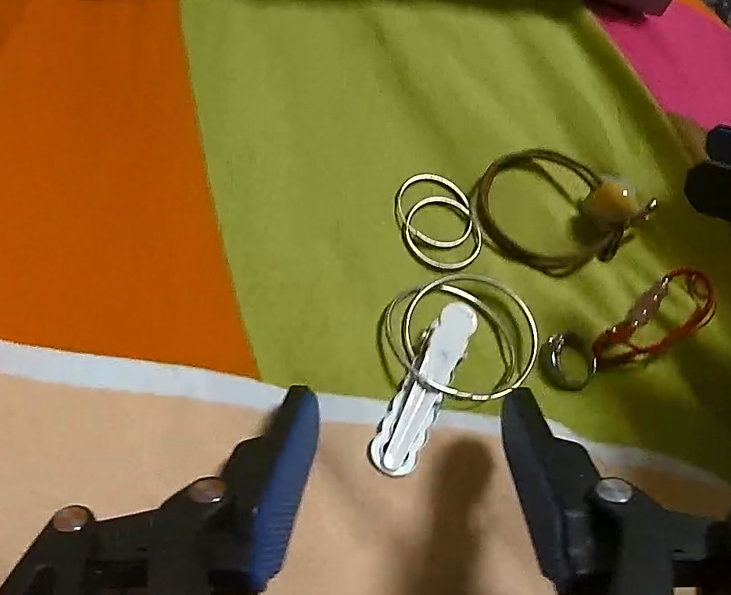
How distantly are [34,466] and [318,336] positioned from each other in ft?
0.283

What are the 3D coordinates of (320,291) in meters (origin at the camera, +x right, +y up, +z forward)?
(-0.014, 0.002, 0.145)

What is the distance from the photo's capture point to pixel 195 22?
16.4cm

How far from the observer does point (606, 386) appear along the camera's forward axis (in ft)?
0.493

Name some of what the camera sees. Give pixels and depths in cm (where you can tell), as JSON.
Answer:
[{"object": "smaller gold hoops", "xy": [435, 233]}, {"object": "white scalloped hair clip", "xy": [422, 398], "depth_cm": 13.5}, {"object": "yellow bead", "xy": [613, 200], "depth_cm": 17.2}]

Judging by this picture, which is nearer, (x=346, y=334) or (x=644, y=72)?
(x=346, y=334)

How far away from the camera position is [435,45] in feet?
0.632

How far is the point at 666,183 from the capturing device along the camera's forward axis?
7.31 inches

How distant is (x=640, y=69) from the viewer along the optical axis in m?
0.199

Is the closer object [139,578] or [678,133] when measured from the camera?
[139,578]

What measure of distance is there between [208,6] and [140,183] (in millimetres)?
93

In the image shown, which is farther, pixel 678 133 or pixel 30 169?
pixel 678 133

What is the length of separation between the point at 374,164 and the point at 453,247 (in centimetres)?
4.2

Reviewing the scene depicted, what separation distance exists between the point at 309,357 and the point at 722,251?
0.178 m

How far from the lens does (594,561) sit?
64 millimetres

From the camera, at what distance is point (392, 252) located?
16.2 centimetres

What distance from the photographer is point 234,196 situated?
0.147m

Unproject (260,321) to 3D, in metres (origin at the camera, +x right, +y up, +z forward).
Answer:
(-0.029, -0.007, 0.133)
